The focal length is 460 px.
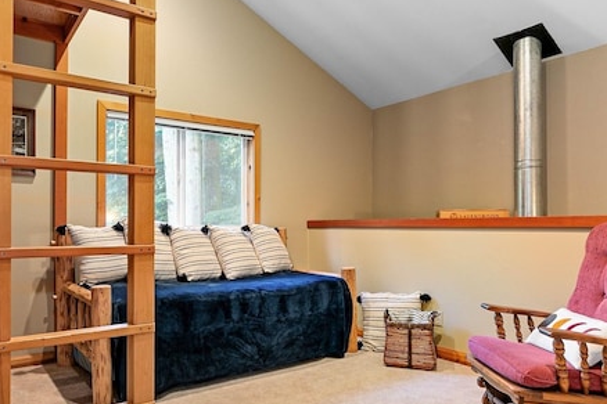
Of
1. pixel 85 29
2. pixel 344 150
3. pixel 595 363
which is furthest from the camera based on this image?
pixel 344 150

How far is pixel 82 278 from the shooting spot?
9.40ft

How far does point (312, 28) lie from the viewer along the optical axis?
440cm

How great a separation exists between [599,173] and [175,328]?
3.13 meters

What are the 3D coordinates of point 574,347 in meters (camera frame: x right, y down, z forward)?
(1.20, 0.66, 2.16)

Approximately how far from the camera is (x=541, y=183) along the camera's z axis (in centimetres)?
368

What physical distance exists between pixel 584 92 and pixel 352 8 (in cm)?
186

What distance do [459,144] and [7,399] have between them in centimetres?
404

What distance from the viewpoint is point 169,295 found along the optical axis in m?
2.65

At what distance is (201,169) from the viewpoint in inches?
164

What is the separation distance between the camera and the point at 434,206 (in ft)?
15.1

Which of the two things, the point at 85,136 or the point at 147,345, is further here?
the point at 85,136

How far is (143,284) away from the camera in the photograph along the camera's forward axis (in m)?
1.75

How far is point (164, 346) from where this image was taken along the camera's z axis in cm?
255

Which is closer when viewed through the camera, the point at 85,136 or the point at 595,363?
the point at 595,363

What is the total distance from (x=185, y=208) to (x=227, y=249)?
711 mm

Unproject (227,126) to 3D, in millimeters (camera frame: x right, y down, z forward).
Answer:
(-697, -681, 4190)

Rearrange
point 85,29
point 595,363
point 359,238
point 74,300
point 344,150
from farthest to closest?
point 344,150 > point 359,238 > point 85,29 > point 74,300 > point 595,363

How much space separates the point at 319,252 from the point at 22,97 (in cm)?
288

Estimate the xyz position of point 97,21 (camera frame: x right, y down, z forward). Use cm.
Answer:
(-160, -140, 352)

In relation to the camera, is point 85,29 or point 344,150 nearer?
point 85,29

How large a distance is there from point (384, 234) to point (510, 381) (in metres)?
2.02

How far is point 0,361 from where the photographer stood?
4.55 feet
